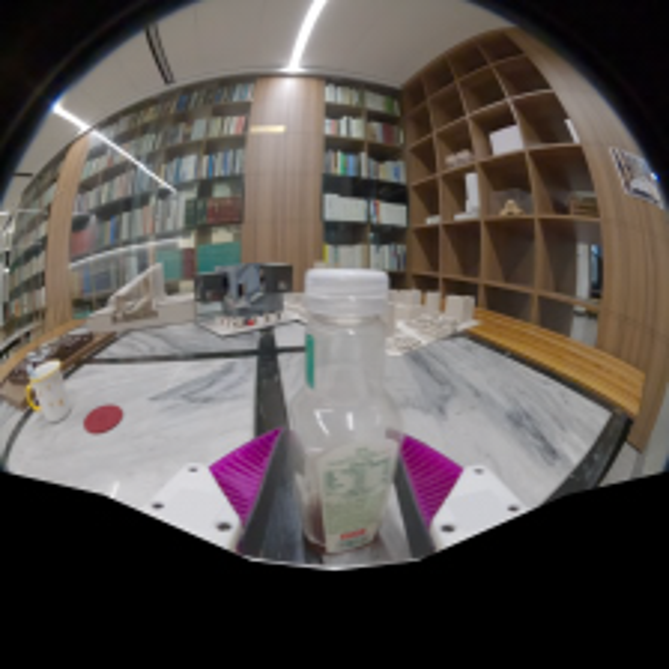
From the viewpoint of this photo, point <300, 243> is 8 feet away.
Of the two, point <282, 249> and point <315, 473>, the one nearest the camera is point <315, 473>.
distance from point <312, 198> to point <282, 249> is roughly 2 feet
Seen from the camera, point <506, 327> lies at a depth of 4 feet.
The estimated depth of point <467, 228> from the camera is 7 feet.
Along the camera's viewing axis, point <312, 198> is 7 feet out.
The actual distance between point <506, 327> and point <467, 228> is close to 4 feet.
The straight-line distance between point <300, 243> and point <303, 497> is 8 feet.
